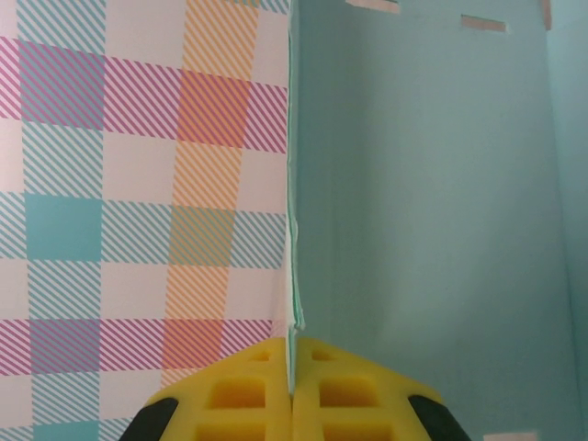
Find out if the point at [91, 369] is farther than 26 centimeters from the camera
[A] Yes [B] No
[A]
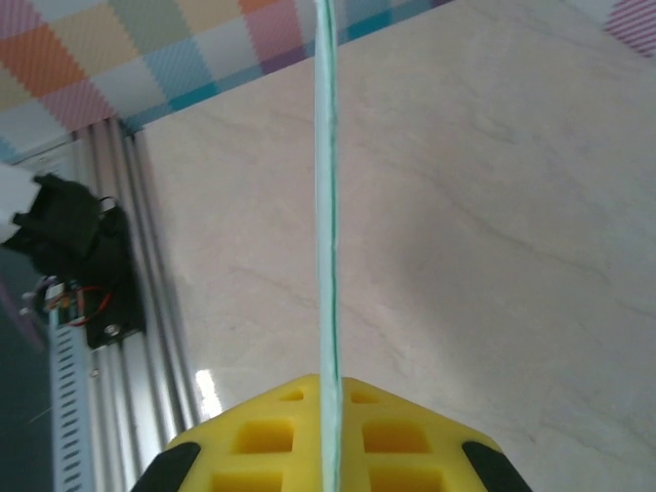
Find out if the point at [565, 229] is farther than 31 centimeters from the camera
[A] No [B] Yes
[B]
